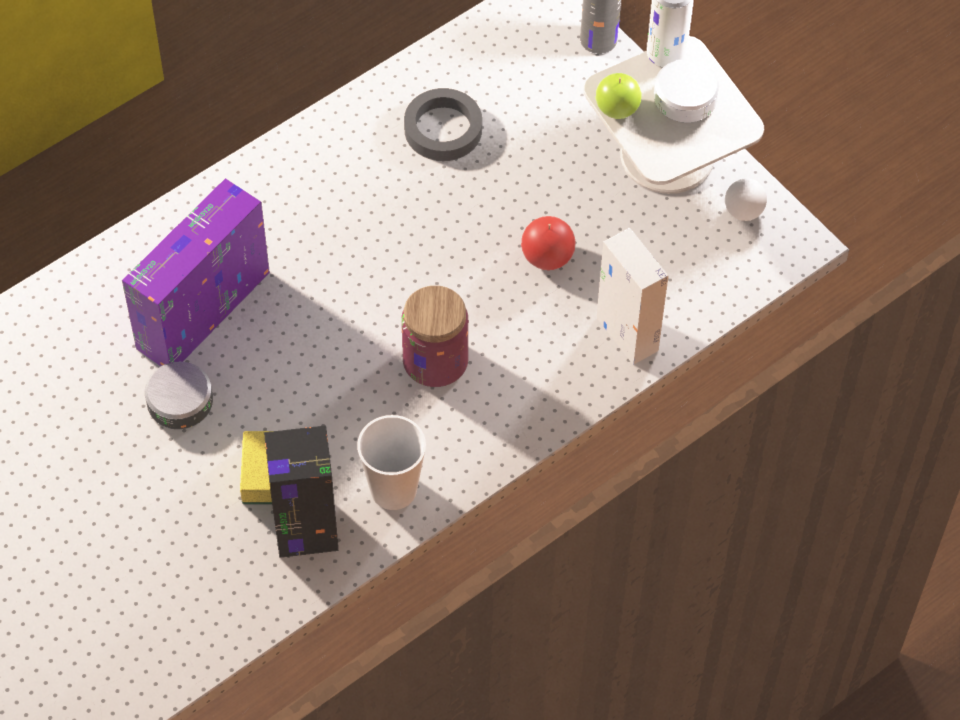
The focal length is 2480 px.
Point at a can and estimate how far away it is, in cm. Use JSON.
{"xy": [686, 91], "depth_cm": 327.2}
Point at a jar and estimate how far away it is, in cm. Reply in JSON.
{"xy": [435, 336], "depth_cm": 309.7}
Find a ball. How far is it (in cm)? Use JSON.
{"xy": [745, 199], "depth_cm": 329.6}
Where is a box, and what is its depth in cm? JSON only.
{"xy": [301, 491], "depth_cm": 293.2}
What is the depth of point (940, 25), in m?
4.605
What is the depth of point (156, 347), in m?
3.173
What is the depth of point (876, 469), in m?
3.128
